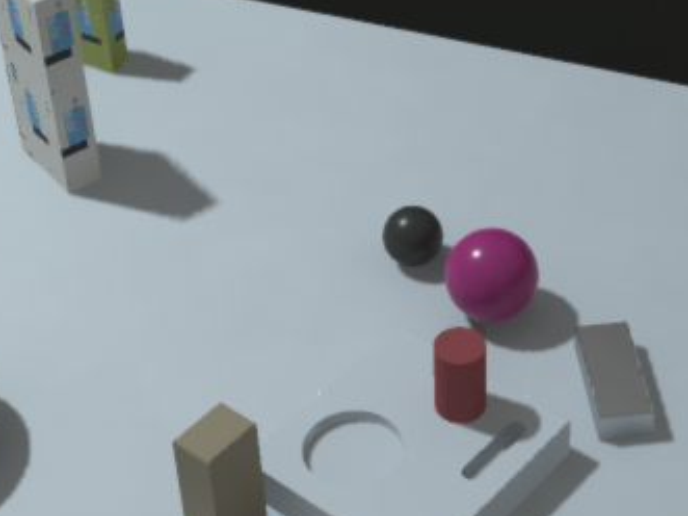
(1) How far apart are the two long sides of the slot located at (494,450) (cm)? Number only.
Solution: 1.0
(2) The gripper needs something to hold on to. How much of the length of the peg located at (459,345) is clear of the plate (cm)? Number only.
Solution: 4.1
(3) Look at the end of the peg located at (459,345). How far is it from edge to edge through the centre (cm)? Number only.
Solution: 2.6
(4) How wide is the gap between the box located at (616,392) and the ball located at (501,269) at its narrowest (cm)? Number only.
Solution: 2.9
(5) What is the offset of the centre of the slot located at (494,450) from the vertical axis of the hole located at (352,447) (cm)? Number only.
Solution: 7.0
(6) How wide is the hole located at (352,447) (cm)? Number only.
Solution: 5.0
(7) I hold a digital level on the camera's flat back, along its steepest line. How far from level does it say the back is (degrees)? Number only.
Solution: 49
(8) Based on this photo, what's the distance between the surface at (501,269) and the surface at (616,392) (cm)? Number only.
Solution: 9.0
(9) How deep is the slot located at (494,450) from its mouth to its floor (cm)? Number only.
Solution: 0.7
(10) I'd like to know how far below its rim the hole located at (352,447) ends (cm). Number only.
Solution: 0.7
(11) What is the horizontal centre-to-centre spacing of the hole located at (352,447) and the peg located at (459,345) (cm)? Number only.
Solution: 6.0
